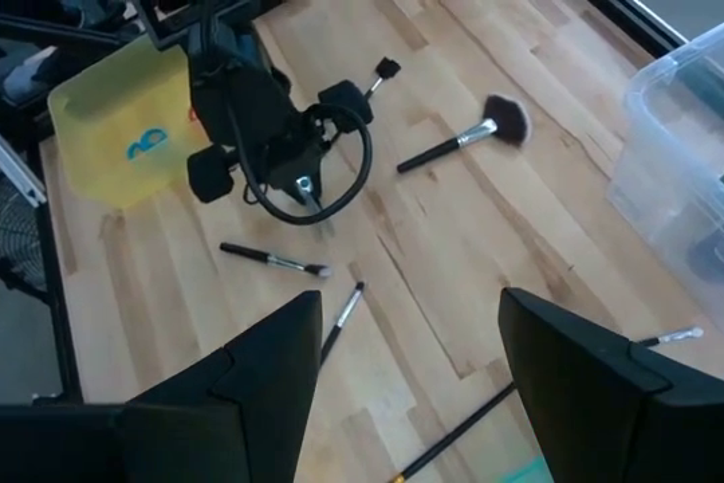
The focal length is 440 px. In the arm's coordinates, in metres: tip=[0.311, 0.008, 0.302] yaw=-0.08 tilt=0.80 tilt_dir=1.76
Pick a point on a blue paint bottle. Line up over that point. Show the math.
Blue paint bottle: pixel (720, 259)
Going straight down, the gripper lands at: (482, 394)
Error right in the image ≈ 0.183 m
Error up in the image ≈ 0.086 m
Image right, in the arm's axes = (cos(yaw), sin(yaw)) = (cos(-0.08), sin(-0.08)) = (0.997, -0.080)
Image up, in the arm's axes = (-sin(yaw), cos(yaw)) = (0.080, 0.997)
Move = error right · image right + error up · image up = 0.183 · (0.997, -0.080) + 0.086 · (0.080, 0.997) = (0.189, 0.071) m
Goal = tip + move = (0.311, 0.008) + (0.189, 0.071) = (0.500, 0.079) m
Distance to move = √(0.189² + 0.071²) = 0.202 m
Lined up to begin with (within 0.02 m)? 0.202 ≥ 0.02, so no
